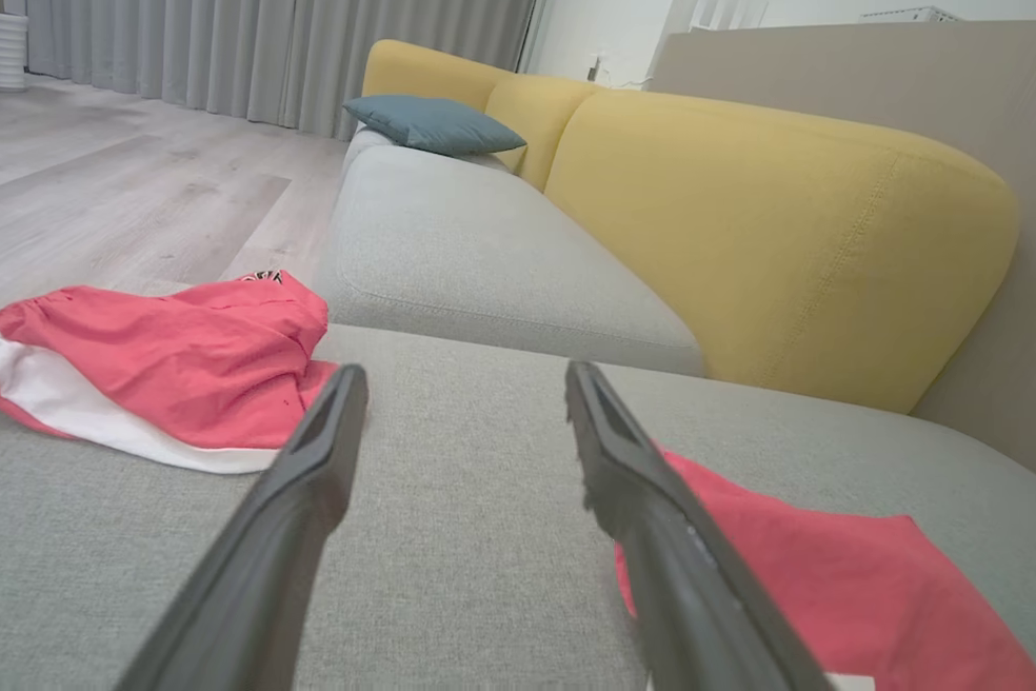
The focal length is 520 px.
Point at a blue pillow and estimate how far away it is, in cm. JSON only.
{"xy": [436, 125], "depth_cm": 164.7}
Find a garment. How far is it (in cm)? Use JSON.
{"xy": [179, 378], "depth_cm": 28.0}
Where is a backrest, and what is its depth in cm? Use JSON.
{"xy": [815, 231], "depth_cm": 66.0}
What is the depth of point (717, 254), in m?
0.823
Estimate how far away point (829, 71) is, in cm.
105.4
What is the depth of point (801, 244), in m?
0.673
